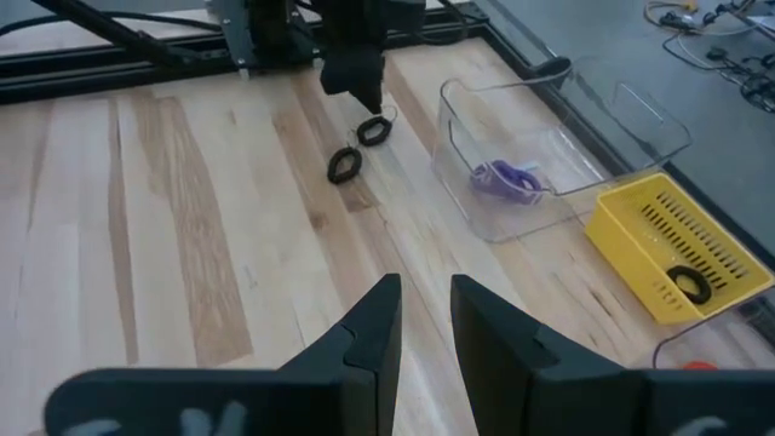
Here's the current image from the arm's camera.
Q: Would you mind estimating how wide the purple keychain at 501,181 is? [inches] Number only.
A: 1.6
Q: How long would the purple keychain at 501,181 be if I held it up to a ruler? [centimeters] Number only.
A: 8.5
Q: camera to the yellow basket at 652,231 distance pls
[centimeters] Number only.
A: 47.1
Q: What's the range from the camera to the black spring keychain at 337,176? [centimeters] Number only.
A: 46.3
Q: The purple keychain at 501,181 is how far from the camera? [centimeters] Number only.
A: 46.7
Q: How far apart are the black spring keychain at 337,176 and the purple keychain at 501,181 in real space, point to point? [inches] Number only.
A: 7.7
